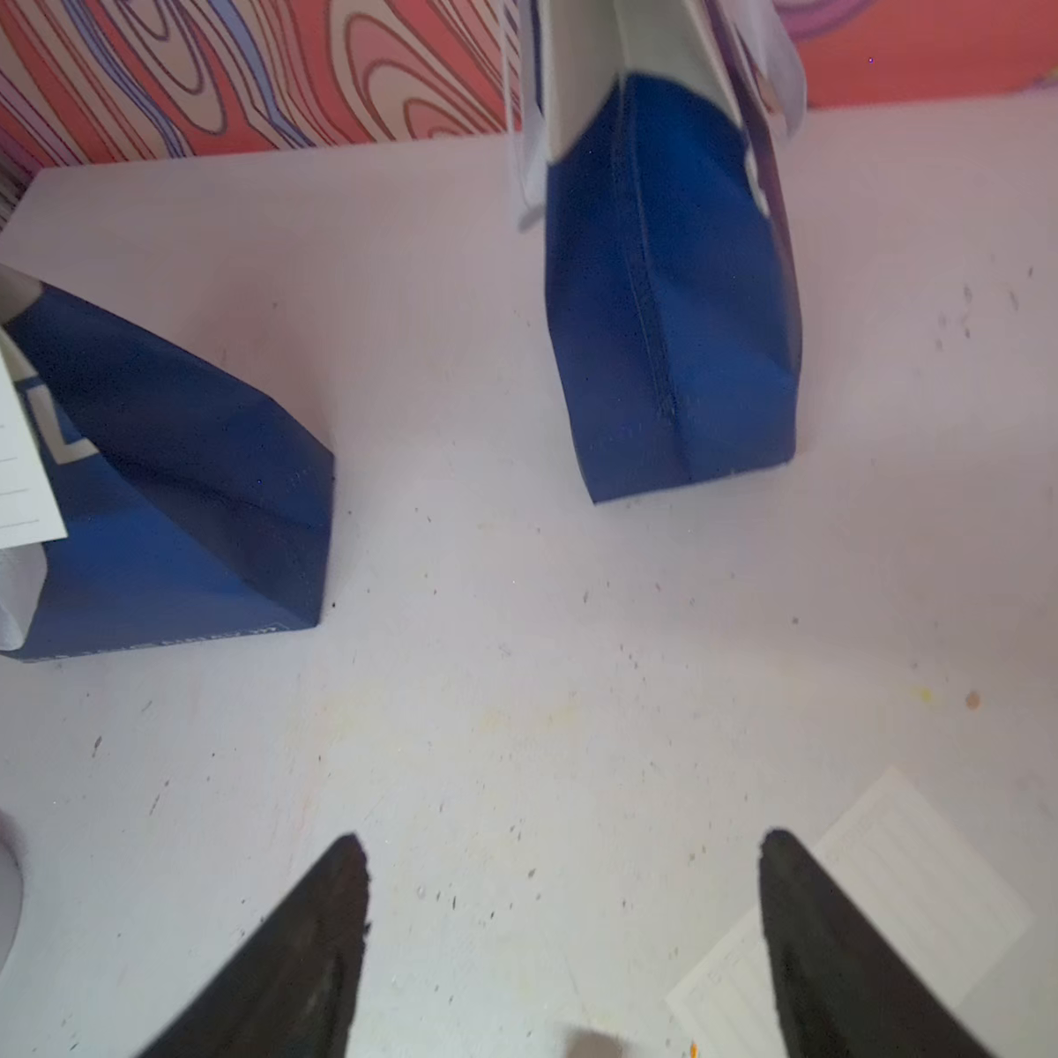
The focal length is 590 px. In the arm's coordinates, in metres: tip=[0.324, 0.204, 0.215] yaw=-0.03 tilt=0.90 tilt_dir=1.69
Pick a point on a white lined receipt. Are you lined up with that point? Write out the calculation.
White lined receipt: pixel (951, 916)
Where the gripper would land if lowered vertically: (651, 834)
Offset right in the image ≈ 0.125 m
Offset up in the image ≈ -0.028 m
Image right, in the arm's axes = (cos(yaw), sin(yaw)) = (cos(-0.03), sin(-0.03)) = (1.000, -0.030)
Image up, in the arm's axes = (-sin(yaw), cos(yaw)) = (0.030, 1.000)
Move = offset right · image right + offset up · image up = 0.125 · (1.000, -0.030) + (-0.028) · (0.030, 1.000) = (0.124, -0.032) m
Target = tip + move = (0.324, 0.204) + (0.124, -0.032) = (0.448, 0.172) m
Length of the move = √(0.124² + (-0.032)²) = 0.128 m
Lined up (within 0.02 m)? 0.128 ≥ 0.02, so no
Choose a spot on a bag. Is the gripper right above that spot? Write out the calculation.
Bag: pixel (669, 270)
Where the gripper would land if lowered vertically: (651, 834)
Offset right in the image ≈ 0.025 m
Offset up in the image ≈ 0.180 m
Image right, in the arm's axes = (cos(yaw), sin(yaw)) = (cos(-0.03), sin(-0.03)) = (1.000, -0.030)
Image up, in the arm's axes = (-sin(yaw), cos(yaw)) = (0.030, 1.000)
Move = offset right · image right + offset up · image up = 0.025 · (1.000, -0.030) + 0.180 · (0.030, 1.000) = (0.030, 0.179) m
Target = tip + move = (0.324, 0.204) + (0.030, 0.179) = (0.354, 0.383) m
Length of the move = √(0.030² + 0.179²) = 0.181 m
Lined up (within 0.02 m)? 0.181 ≥ 0.02, so no
